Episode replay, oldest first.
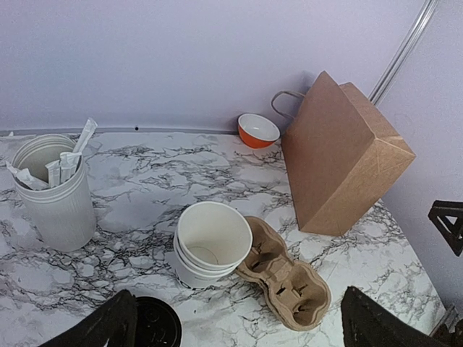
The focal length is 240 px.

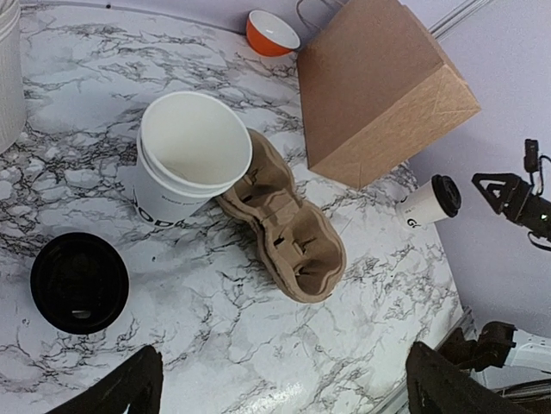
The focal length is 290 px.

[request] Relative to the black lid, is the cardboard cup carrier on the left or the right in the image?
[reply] Right.
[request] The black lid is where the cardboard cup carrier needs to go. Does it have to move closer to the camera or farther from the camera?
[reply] Closer.
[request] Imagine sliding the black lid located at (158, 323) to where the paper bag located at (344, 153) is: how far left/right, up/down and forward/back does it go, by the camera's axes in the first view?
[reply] Right by 0.300 m, up by 0.241 m, forward by 0.126 m.
